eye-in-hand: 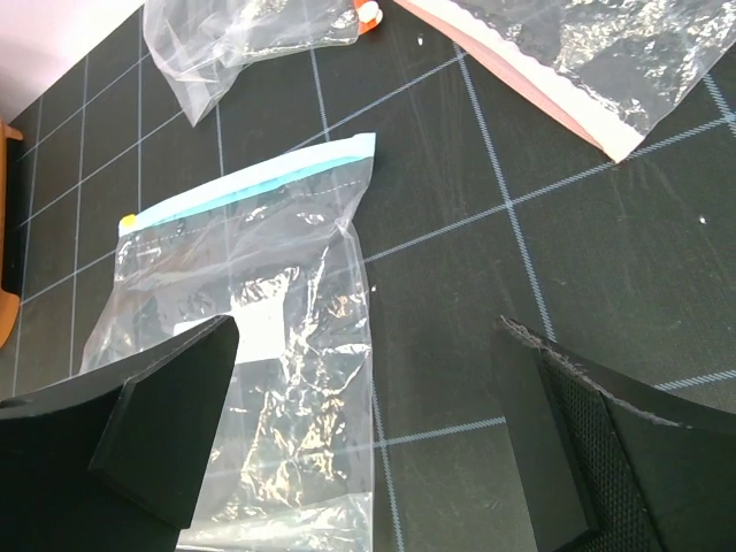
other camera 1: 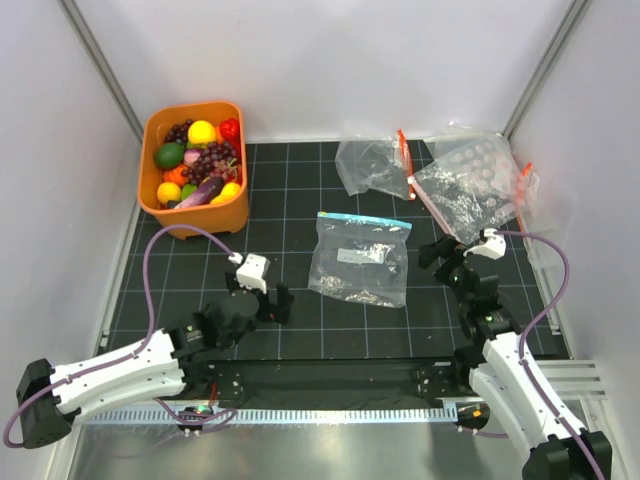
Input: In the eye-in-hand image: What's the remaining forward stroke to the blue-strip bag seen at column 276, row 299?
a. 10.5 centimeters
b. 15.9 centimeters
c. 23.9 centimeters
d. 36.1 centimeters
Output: a
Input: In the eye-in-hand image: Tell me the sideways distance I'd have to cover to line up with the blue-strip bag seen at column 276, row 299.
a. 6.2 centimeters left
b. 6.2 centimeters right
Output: a
